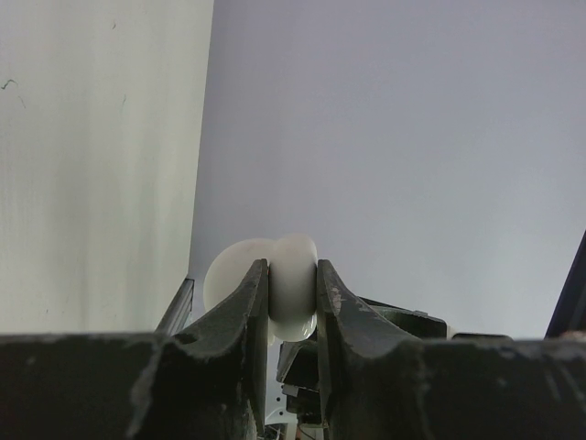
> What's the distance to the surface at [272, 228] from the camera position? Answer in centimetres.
approx. 77.9 cm
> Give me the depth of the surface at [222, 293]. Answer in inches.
approx. 6.4 in
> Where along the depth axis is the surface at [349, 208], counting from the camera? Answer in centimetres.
approx. 78.0 cm
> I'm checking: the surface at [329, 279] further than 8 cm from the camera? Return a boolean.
true
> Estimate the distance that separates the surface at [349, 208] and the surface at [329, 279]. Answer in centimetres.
approx. 67.2 cm
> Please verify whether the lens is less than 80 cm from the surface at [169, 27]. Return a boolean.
true
